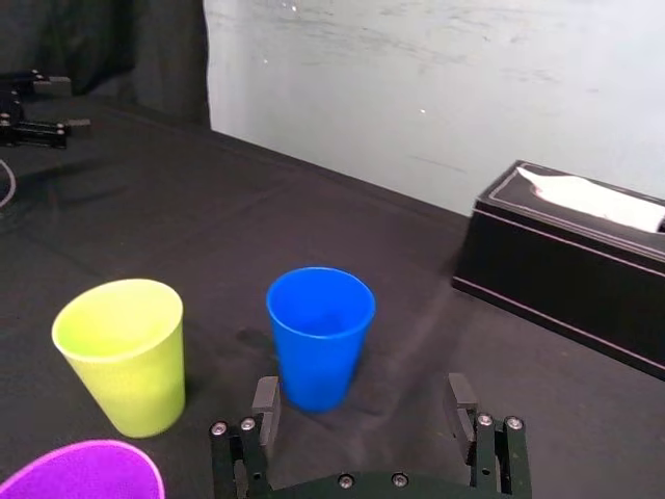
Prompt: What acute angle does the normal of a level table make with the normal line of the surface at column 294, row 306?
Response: 80 deg

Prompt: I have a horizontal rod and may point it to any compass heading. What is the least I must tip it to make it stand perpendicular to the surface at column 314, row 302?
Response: 9 deg

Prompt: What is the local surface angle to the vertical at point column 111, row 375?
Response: 6 deg

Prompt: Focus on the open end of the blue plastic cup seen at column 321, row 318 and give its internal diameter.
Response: 6.1 cm

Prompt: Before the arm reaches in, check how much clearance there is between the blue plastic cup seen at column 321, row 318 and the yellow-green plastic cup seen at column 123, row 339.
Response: 4.8 cm

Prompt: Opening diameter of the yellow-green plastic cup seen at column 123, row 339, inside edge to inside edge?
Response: 5.8 cm

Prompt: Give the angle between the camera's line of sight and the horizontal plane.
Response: 34 deg

